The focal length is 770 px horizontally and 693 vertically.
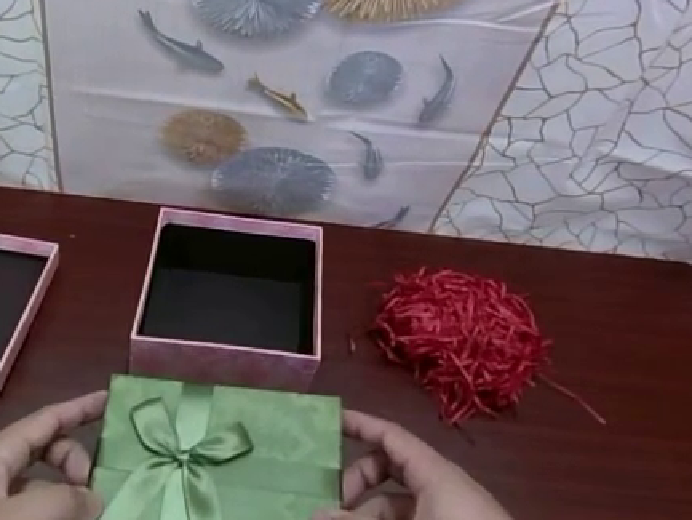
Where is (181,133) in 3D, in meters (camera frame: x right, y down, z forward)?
(-0.151, -0.128, 0.690)

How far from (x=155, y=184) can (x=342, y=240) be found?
231mm

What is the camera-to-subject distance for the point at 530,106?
67.6 cm

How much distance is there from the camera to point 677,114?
2.248 ft

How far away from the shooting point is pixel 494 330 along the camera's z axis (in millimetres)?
704

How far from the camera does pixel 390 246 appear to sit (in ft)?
2.882

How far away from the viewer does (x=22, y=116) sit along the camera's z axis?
67.5 cm

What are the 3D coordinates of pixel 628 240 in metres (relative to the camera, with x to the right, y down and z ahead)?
(0.304, -0.026, 0.871)

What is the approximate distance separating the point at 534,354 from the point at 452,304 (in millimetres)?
86

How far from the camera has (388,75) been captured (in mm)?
634

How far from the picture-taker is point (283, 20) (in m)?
0.577

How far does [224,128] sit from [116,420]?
0.315 meters

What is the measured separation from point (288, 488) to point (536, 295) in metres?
0.438

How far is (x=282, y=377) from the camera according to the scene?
0.630 m

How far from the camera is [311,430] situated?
511 millimetres

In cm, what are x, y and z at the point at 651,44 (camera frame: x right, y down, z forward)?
(23.9, -18.7, 60.5)
